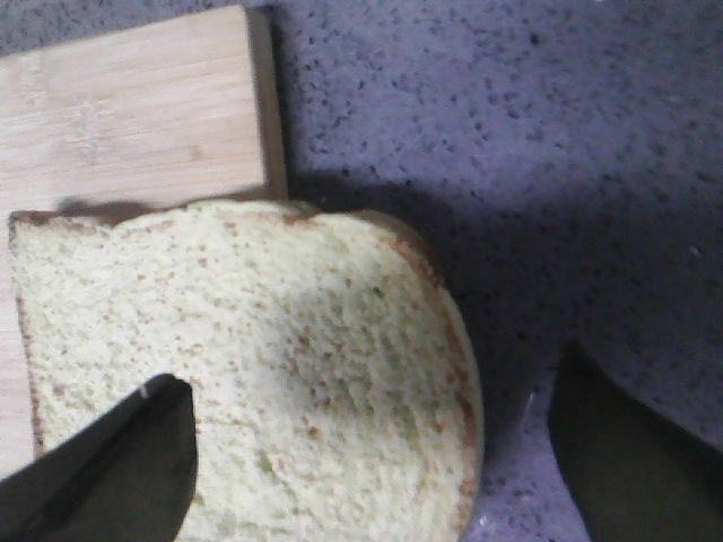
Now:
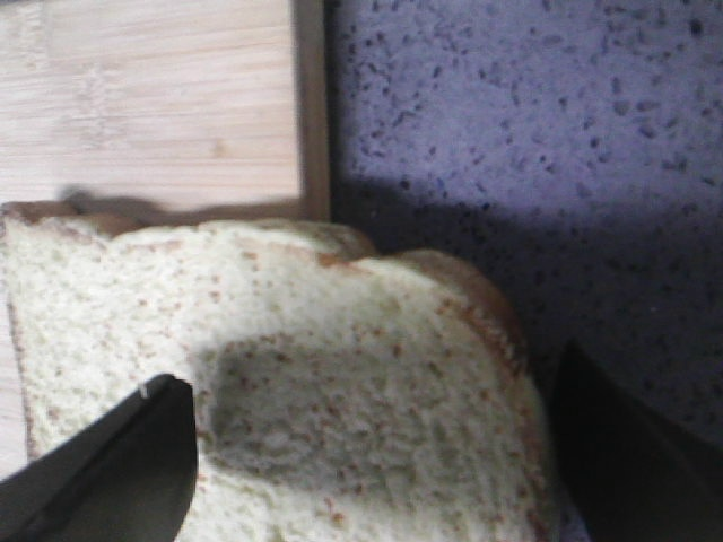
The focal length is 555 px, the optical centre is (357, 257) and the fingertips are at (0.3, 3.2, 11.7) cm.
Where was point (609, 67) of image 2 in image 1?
[481, 71]
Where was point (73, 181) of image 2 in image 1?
[70, 193]
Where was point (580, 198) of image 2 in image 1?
[474, 167]
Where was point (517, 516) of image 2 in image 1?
[449, 398]
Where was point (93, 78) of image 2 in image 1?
[86, 107]
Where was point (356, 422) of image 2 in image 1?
[322, 346]
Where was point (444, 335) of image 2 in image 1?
[382, 264]
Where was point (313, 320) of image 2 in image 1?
[283, 268]
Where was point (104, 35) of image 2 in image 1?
[95, 73]
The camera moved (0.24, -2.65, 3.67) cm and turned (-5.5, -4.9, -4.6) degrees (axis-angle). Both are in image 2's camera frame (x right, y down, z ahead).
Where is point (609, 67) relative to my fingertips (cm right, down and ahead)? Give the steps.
Same point in image 1: (481, 71)
Lens distortion: small
With the camera's turn undone = (481, 71) rotated by (5.5, 4.9, 4.6) degrees = (556, 17)
Parallax in x = 556 − 609 = -53 px
Pixels from centre = 556 − 357 = 199 px
Depth = (focal length × move right − pixels from centre × move ahead) / parallax = (555 × 0.24 − 199 × 3.67) / (-53) = (133.2 − 730.33) / (-53) = -597.13 / (-53) = 11.3 cm
Right of the camera = (x − centre x) × depth / focal length = (609 − 357) × 11.3 / 555 = 5.1 cm
Down from the camera = (y − centre y) × depth / focal length = (67 − 257) × 11.3 / 555 = -3.9 cm
From the fingertips = (right, down, depth) − fingertips = (5.1, -3.9, 11.3) − (0.3, 3.2, 11.7) = (4.8, -7.1, -0.4) cm
Would closing now pinch that exact spot? no
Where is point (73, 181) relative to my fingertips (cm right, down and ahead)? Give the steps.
Same point in image 1: (70, 193)
Lens distortion: small
With the camera's turn undone = (70, 193) rotated by (5.5, 4.9, 4.6) degrees = (131, 121)
Parallax in y = 121 − 181 = -60 px
Pixels from centre = 121 − 257 = -136 px
Depth = (focal length × move down − pixels from centre × move ahead) / parallax = (555 × (-2.65) − (-136) × 3.67) / (-60) = (-1470.75 − (-499.12)) / (-60) = -971.63 / (-60) = 16.2 cm
Right of the camera = (x − centre x) × depth / focal length = (73 − 357) × 16.2 / 555 = -8.3 cm
Down from the camera = (y − centre y) × depth / focal length = (181 − 257) × 16.2 / 555 = -2.2 cm
From the fingertips = (right, down, depth) − fingertips = (-8.3, -2.2, 16.2) − (0.3, 3.2, 11.7) = (-8.6, -5.4, 4.5) cm
Would closing now pinch that exact spot? no
